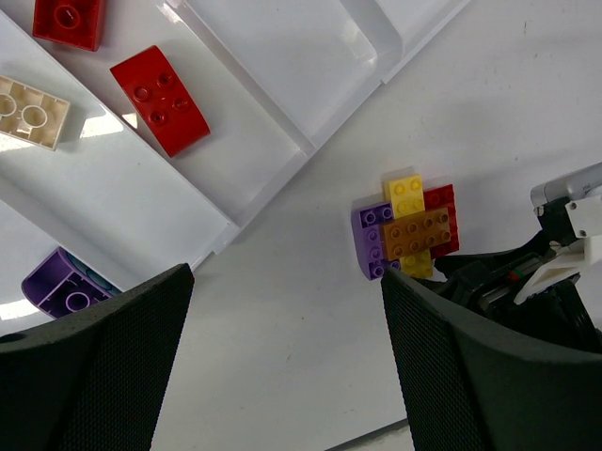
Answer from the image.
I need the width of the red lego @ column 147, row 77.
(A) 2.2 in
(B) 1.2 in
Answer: (B) 1.2 in
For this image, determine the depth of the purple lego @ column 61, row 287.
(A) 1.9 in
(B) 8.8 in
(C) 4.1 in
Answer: (B) 8.8 in
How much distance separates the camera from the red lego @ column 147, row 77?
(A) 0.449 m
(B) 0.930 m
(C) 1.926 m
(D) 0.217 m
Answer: (D) 0.217 m
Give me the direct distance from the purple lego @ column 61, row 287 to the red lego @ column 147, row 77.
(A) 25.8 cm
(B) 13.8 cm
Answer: (B) 13.8 cm
